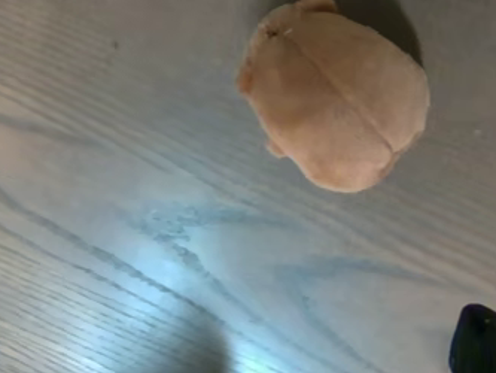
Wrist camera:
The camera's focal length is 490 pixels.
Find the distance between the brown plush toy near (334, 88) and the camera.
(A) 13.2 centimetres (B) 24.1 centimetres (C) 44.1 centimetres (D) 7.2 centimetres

B

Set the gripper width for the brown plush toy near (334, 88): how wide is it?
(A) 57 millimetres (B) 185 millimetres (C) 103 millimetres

C

